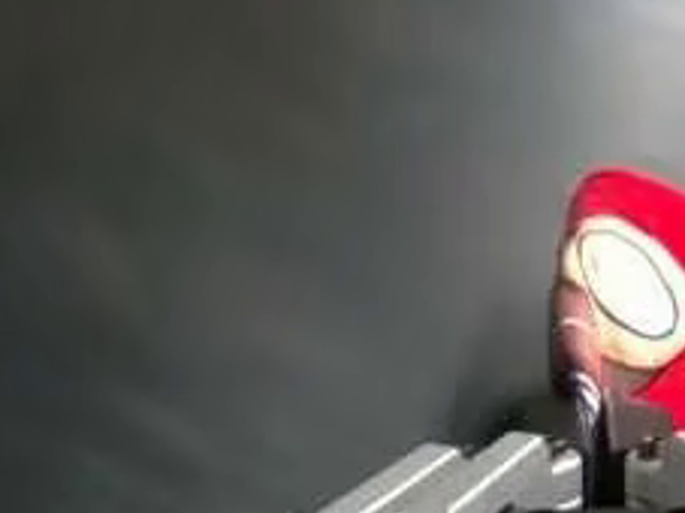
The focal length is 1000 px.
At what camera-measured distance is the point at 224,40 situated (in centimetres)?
40.4

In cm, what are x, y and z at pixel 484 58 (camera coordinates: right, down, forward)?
(6.2, -8.6, 42.5)

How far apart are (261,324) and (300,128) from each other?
0.349ft

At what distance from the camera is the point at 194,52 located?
390 millimetres

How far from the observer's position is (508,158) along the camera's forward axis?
361 millimetres

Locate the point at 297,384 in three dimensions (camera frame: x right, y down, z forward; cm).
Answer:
(-1.0, 3.1, 25.7)

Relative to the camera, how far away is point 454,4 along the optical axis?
1.535 ft

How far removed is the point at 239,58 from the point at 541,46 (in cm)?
14.1

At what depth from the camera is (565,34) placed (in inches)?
18.08

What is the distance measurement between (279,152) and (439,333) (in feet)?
0.32

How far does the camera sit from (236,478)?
0.23m

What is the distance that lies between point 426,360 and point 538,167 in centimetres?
11.8

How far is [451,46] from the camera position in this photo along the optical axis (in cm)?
43.1

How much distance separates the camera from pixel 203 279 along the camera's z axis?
285 mm

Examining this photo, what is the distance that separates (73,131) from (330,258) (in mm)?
98

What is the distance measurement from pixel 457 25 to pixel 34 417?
279mm

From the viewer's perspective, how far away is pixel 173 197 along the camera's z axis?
12.39 inches

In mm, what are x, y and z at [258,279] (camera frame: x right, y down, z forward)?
(-22, 6, 288)
